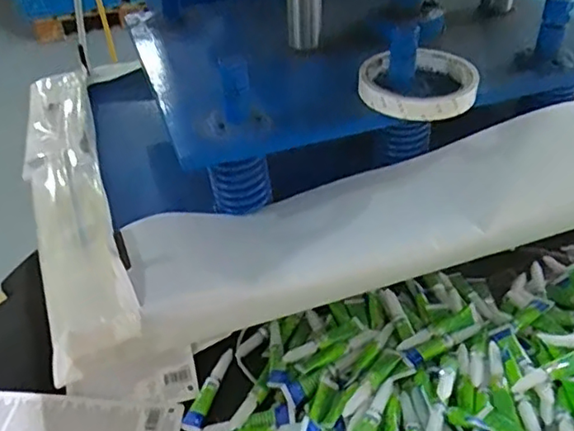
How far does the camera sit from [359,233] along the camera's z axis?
0.45 metres

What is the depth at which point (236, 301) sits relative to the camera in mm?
430

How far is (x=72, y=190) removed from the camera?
1.580ft

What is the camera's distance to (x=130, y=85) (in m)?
0.64

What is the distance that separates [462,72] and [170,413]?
371mm

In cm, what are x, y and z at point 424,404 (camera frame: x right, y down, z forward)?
(11.0, 15.2, 48.2)

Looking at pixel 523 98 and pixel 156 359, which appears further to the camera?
pixel 156 359

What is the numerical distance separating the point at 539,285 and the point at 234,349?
310 mm

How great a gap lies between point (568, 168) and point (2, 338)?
0.56 m

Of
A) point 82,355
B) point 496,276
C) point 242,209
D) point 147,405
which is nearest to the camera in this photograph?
point 82,355

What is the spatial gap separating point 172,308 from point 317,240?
0.380ft

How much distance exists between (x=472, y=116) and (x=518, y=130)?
0.123 feet

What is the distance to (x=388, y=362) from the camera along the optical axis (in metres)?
0.51

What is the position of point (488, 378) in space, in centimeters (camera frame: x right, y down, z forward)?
(16.2, 13.1, 48.4)

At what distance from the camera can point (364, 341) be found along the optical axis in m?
0.54

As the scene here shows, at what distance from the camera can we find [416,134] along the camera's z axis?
0.49 metres

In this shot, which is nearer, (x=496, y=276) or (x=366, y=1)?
(x=366, y=1)

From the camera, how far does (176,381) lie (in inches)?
21.26

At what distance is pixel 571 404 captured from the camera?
1.503 ft

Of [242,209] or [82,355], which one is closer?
[82,355]

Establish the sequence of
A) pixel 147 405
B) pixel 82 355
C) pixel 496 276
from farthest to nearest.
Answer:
pixel 496 276, pixel 147 405, pixel 82 355

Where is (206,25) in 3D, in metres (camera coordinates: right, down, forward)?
(-0.080, -0.189, 0.597)

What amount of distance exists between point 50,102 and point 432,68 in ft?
1.26
